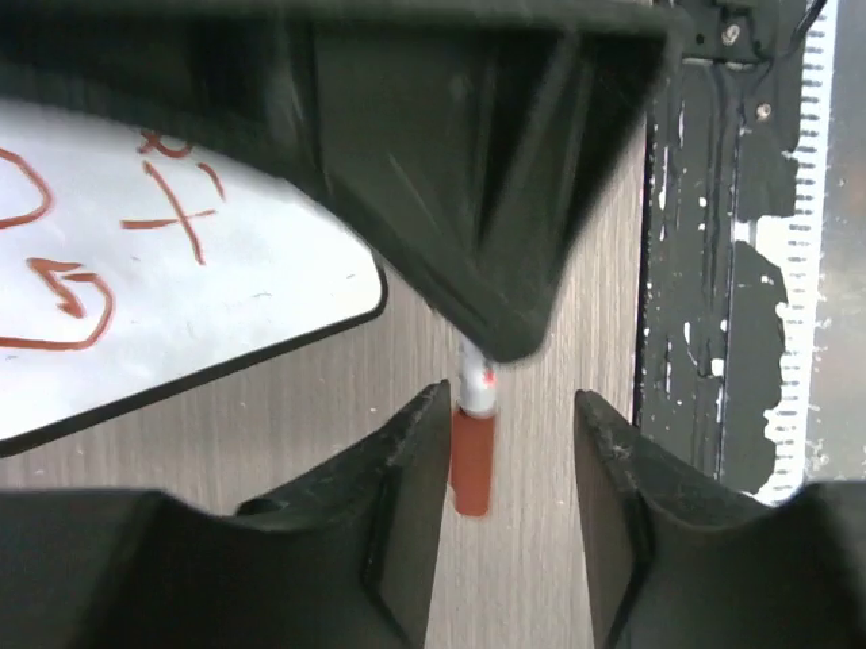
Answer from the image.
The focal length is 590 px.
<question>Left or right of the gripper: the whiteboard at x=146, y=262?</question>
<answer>My answer: left.</answer>
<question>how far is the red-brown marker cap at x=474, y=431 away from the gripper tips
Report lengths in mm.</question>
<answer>Roughly 14 millimeters.</answer>
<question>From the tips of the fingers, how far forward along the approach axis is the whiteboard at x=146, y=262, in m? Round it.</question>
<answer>The whiteboard at x=146, y=262 is 0.09 meters ahead.</answer>
